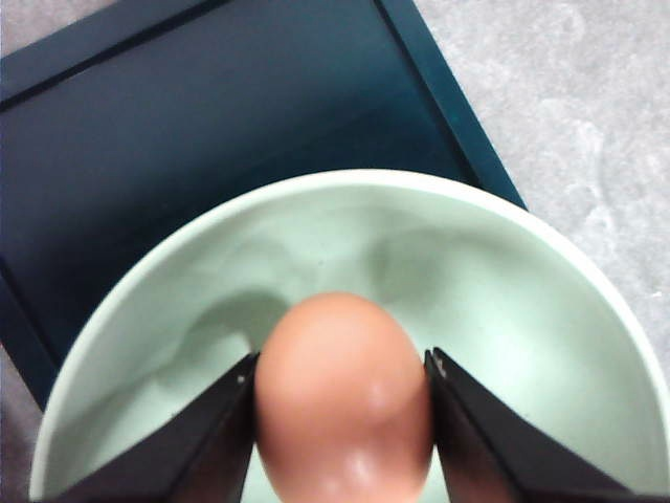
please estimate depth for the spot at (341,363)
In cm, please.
Roughly 10.0cm.
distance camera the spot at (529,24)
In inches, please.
Its depth is about 6.7in.
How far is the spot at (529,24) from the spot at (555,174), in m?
0.054m
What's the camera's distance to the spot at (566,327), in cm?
11.7cm or so.
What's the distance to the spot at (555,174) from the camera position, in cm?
About 16.9cm.
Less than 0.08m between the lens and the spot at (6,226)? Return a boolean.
false
